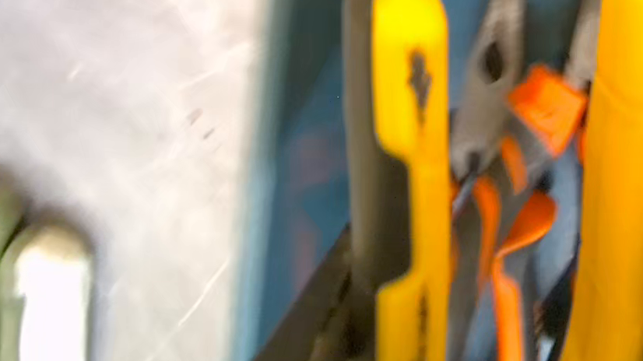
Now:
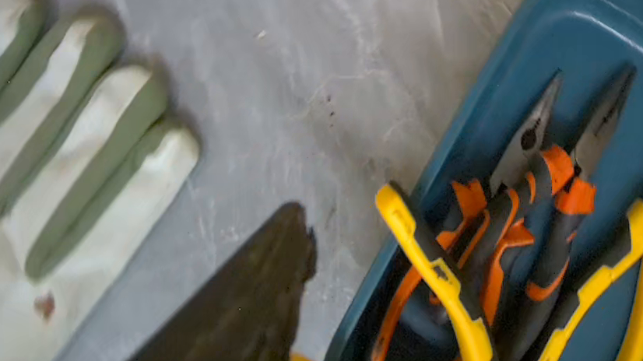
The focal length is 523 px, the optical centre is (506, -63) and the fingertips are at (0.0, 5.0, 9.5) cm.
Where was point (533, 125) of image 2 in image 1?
[495, 35]
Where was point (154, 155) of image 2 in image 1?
[18, 282]
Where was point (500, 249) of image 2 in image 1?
[495, 266]
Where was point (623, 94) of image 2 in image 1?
out of view
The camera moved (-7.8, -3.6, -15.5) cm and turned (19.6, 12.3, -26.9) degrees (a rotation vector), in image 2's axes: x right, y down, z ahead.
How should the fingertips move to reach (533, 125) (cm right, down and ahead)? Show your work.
Match in image 1: (495, 35)
Lens distortion: small
Without the rotation = (495, 35) rotated by (-19.6, -12.3, 26.9) degrees = (276, 195)
Parallax in x = 276 − 533 = -257 px
Pixels from centre = 276 − 506 = -230 px
Depth = (focal length × move right − pixels from centre × move ahead) ÷ parallax = (523 × (-7.8) − (-230) × (-15.5)) ÷ (-257) = (-4079.4 − 3565) ÷ (-257) = -7644.4 ÷ (-257) = 29.7 cm
Right of the camera ≈ 1.5 cm
Down from the camera ≈ 10.0 cm
Offset = (right, down, depth) − fingertips = (1.5, 10.0, 29.7) − (0.0, 5.0, 9.5) = (1.5, 5.0, 20.2) cm
Would closing now pinch that exact spot? no
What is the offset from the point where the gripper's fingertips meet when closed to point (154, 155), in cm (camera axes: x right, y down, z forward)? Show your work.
Match in image 1: (18, 282)
Lens distortion: small
Without the rotation = (18, 282) rotated by (-19.6, -12.3, 26.9) degrees = (-758, 290)
Parallax in x = -758 − 154 = -912 px
Pixels from centre = -758 − 506 = -1264 px
Depth = (focal length × move right − pixels from centre × move ahead) ÷ parallax = (523 × (-7.8) − (-1264) × (-15.5)) ÷ (-912) = (-4079.4 − 19592) ÷ (-912) = -23671.4 ÷ (-912) = 26.0 cm
Right of the camera ≈ -17.6 cm
Down from the camera ≈ 10.2 cm
Offset = (right, down, depth) − fingertips = (-17.6, 10.2, 26.0) − (0.0, 5.0, 9.5) = (-17.6, 5.2, 16.5) cm
Would closing now pinch that exact spot? no
